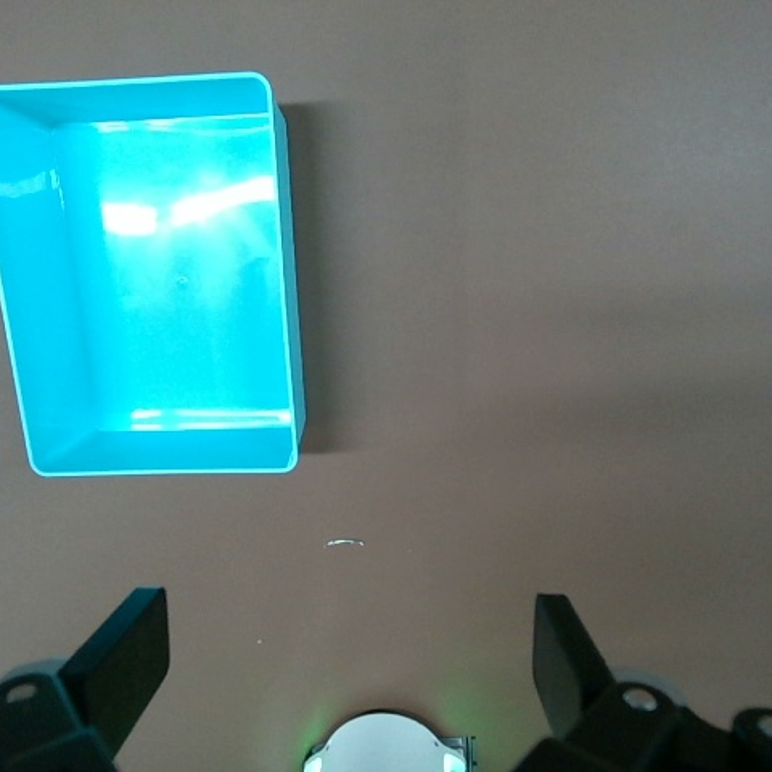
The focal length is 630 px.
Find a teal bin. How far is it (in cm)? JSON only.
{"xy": [137, 193], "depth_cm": 58.7}
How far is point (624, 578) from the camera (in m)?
0.664
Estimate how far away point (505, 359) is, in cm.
61.2
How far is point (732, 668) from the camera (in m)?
0.686
